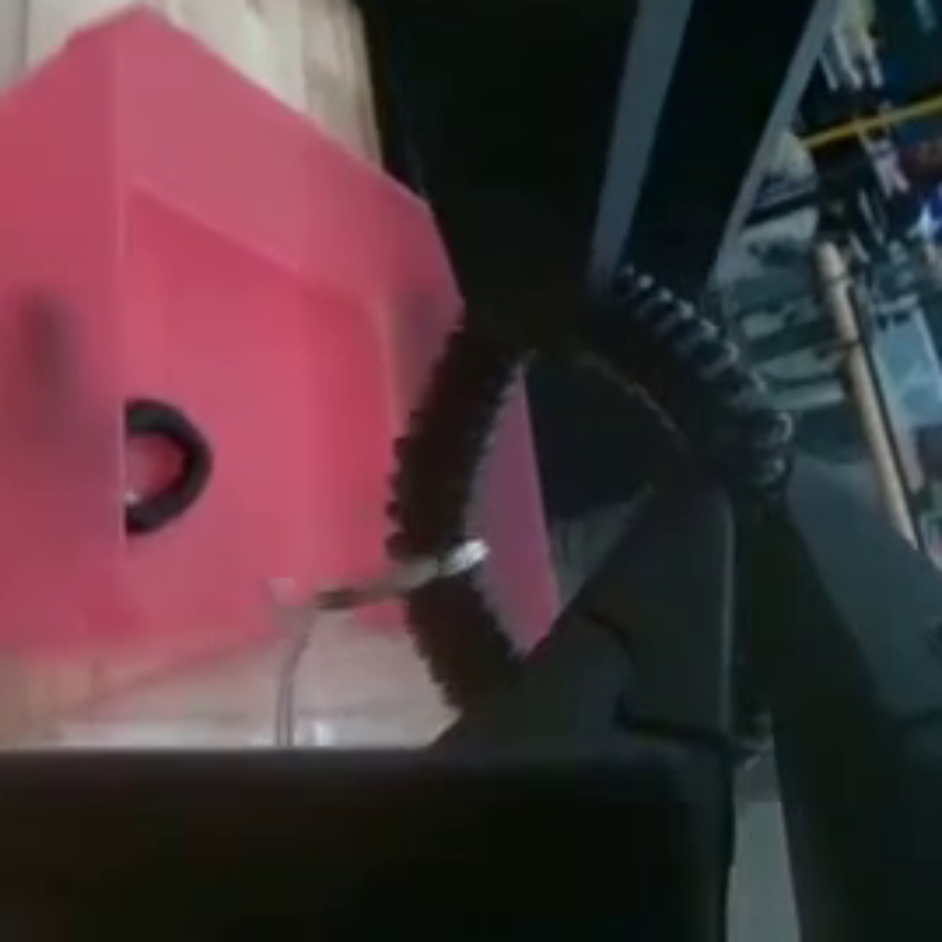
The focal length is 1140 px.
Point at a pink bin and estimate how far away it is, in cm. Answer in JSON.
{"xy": [201, 264], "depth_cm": 43.7}
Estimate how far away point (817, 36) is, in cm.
13.1
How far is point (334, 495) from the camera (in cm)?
47.5
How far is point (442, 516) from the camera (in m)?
0.12
